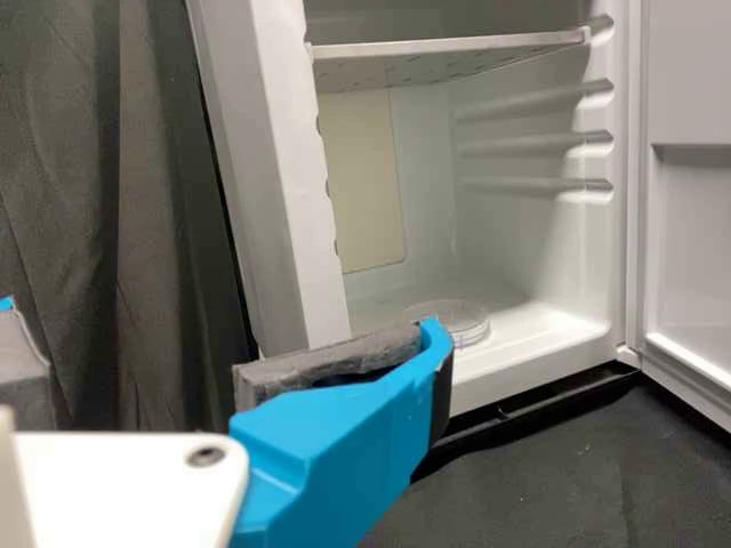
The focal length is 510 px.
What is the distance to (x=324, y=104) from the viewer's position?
60.3 centimetres

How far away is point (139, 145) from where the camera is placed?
0.758 metres

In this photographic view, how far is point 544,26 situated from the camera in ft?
1.603

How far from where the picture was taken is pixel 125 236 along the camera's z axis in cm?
76.7

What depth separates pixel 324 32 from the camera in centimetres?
55.9
